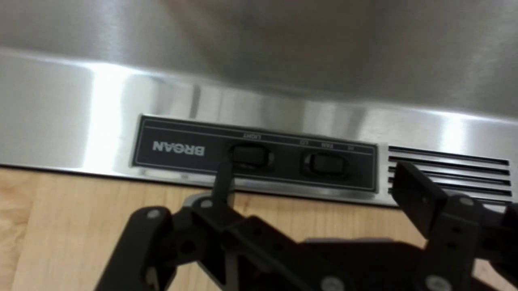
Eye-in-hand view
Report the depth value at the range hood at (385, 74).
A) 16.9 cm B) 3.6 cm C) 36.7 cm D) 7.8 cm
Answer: A) 16.9 cm
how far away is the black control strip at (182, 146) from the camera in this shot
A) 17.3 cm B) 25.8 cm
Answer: A) 17.3 cm
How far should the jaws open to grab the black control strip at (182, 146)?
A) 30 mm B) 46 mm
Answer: A) 30 mm
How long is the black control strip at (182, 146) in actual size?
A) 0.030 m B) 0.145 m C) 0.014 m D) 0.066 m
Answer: B) 0.145 m
